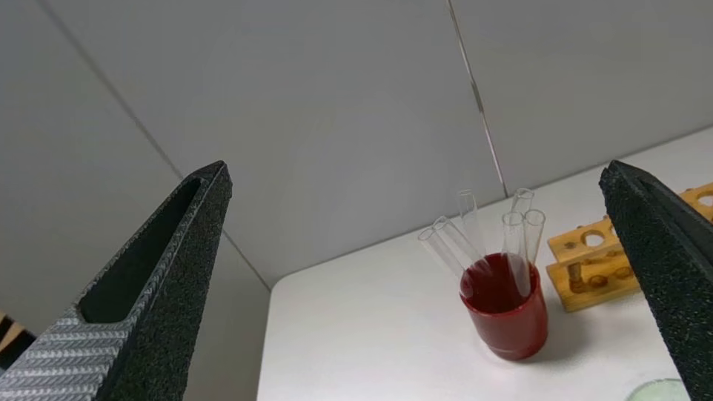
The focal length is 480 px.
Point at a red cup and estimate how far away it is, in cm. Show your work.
Location: (511, 317)
Endpoints: (486, 257), (533, 354)
Size in the image = √((533 - 486)² + (354 - 257)²) = 108 px
Physical size ≈ 11.1 cm
Depth = focal length × physical size / size in the image = 480 × 11.1 / 108 = 49.3 cm
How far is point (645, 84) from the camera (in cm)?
60.9
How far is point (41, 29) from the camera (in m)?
0.527
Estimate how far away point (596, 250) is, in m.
0.469
